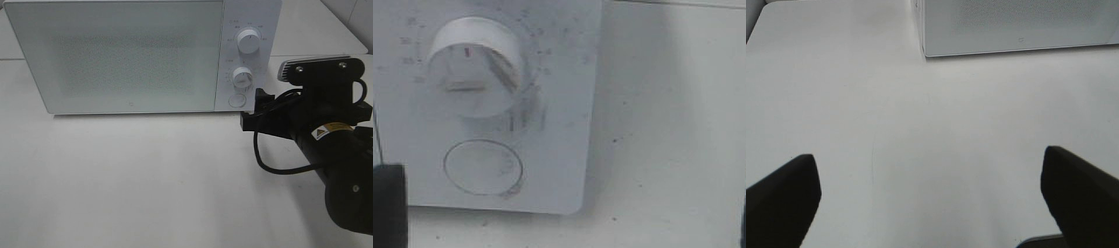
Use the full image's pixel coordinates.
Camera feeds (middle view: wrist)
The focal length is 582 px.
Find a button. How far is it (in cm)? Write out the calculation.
Location: (482, 166)
Edges: (443, 167), (522, 167)
Apparent span = 522 - 443 = 79 px
True span: about 3.6 cm
Depth = focal length * true span / apparent span = 582 * 3.6 / 79 = 26.5 cm
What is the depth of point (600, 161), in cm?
34.2
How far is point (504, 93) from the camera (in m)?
0.22
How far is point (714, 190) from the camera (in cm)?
33.0
